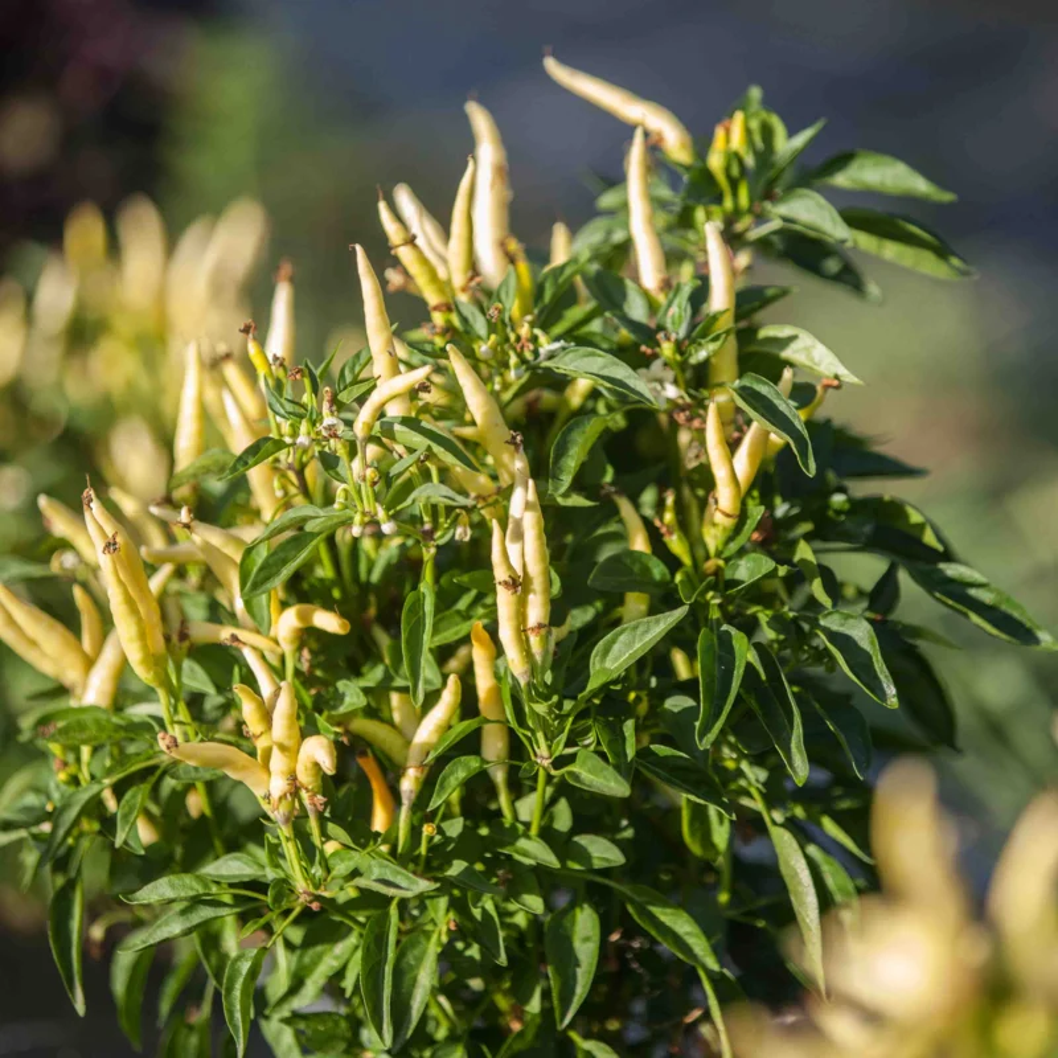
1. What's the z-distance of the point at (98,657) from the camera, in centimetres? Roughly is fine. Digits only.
61
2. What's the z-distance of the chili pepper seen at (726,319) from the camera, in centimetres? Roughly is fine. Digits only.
57
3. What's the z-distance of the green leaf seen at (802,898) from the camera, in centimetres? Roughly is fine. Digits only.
56
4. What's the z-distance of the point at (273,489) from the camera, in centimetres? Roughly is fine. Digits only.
59
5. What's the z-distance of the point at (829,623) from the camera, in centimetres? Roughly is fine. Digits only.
54
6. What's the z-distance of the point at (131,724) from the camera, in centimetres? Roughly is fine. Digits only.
58
